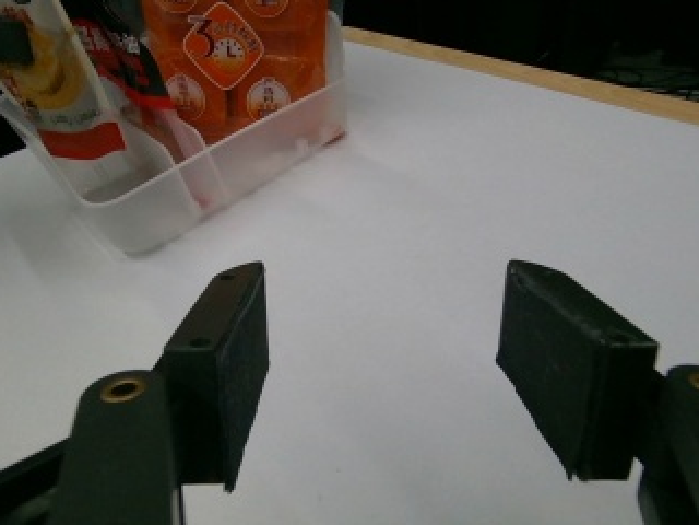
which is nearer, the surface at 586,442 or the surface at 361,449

the surface at 586,442

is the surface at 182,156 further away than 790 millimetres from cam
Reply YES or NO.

NO

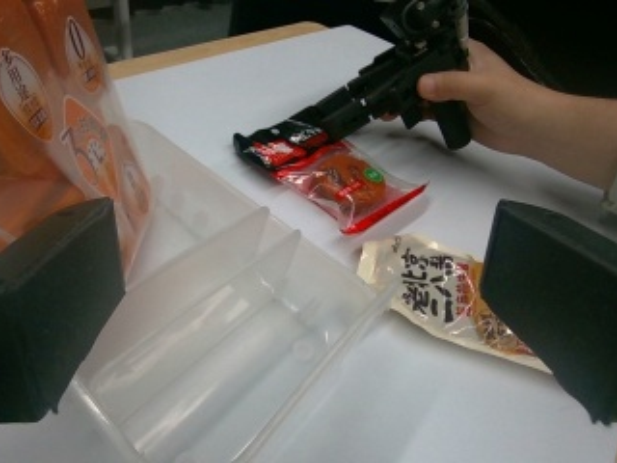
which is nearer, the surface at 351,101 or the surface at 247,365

the surface at 247,365

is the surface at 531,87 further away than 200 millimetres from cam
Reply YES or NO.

YES

